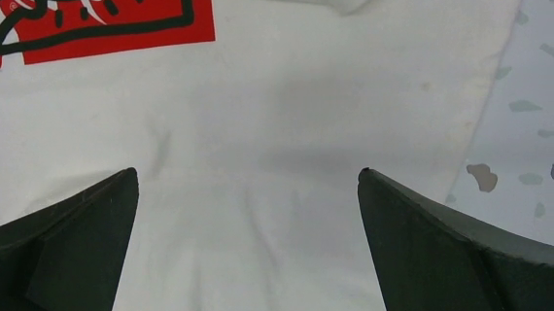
How far forward must the end effector still travel before its fingertips draw even with the white cloth at <248, 131> in centimetres? Round it. roughly 7 centimetres
